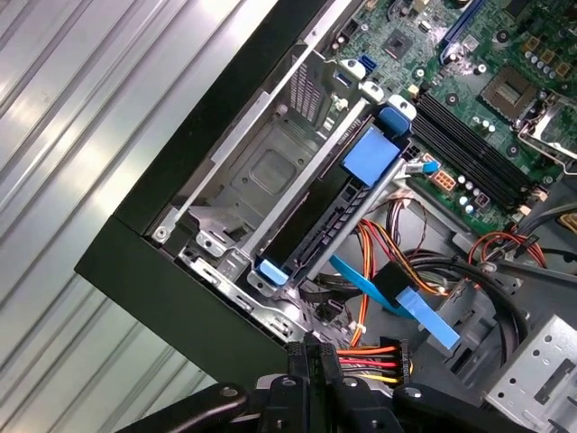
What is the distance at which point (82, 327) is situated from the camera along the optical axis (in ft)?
1.19

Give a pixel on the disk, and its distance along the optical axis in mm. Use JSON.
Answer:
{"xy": [315, 226], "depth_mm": 200}

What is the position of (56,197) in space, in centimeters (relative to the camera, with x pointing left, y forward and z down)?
(23.2, 35.6, -2.6)

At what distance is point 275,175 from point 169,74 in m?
0.14

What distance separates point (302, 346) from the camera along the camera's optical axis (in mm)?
140

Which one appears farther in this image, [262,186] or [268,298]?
[262,186]

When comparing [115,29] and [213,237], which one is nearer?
[213,237]

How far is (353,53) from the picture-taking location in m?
0.33

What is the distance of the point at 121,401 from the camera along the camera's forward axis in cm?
36.6

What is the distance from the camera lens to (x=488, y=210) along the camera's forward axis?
1.104 feet

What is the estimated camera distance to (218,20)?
348 mm

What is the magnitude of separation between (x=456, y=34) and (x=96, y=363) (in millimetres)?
474

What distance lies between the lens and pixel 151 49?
1.143 ft

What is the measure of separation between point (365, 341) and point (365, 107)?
24.5cm

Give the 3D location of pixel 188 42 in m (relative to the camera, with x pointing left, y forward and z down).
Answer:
(0.096, 0.348, -0.177)

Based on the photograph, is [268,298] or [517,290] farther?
[517,290]

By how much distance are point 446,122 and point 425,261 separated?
0.13 meters

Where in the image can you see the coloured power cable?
[370,363]

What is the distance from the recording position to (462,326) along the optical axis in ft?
0.99
